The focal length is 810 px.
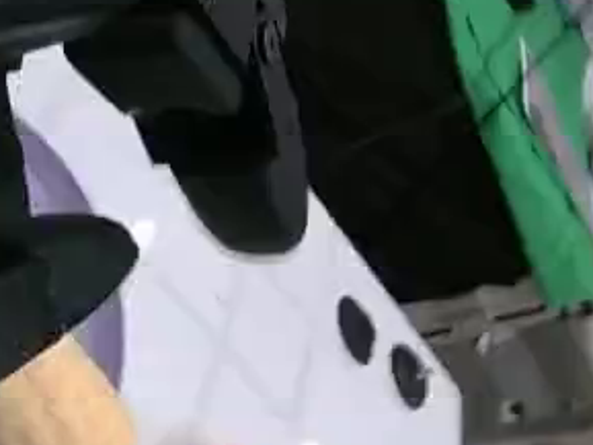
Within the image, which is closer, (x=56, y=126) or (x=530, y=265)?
(x=56, y=126)

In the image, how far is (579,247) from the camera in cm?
100.7

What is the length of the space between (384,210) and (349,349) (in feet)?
1.38

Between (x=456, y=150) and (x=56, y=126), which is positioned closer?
(x=56, y=126)

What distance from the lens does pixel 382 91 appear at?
0.95 meters

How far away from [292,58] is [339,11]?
3.15 inches

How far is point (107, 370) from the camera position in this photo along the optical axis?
382 mm

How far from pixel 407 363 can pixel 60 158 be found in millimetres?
413

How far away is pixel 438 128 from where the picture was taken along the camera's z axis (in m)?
0.97

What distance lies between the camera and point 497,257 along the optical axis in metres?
1.06

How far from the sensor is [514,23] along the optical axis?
3.670 ft

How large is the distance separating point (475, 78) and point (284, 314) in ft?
1.50

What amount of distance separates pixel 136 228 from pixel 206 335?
3.19 inches

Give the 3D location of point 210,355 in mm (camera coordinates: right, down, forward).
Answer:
(-53, 82, 497)

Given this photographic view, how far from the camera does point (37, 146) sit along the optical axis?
0.39 meters

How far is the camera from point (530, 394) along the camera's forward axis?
257.7cm

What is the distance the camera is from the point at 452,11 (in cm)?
89.2

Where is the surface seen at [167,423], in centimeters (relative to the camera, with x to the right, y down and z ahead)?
(-7.1, 11.1, 44.3)

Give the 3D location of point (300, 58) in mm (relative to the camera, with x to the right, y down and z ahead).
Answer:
(3, -191, 948)

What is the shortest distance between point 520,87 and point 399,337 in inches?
16.86
